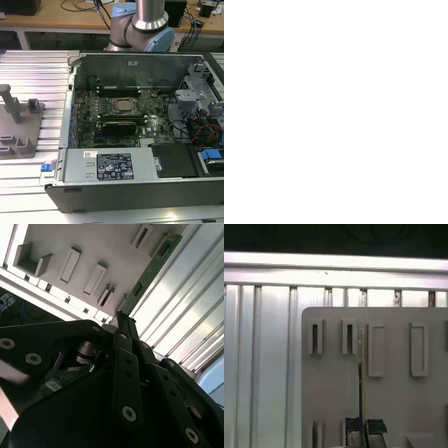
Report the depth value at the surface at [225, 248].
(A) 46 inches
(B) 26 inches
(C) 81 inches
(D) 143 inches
A
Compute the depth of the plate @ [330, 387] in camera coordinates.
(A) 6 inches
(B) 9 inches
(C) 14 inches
C
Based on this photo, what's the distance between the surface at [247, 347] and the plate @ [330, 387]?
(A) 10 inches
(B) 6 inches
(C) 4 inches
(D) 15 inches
C
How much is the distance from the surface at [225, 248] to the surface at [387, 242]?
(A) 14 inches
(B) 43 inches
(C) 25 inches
C
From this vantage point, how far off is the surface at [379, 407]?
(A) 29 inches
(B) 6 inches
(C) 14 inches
C
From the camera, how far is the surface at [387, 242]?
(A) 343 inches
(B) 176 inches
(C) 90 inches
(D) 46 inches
D
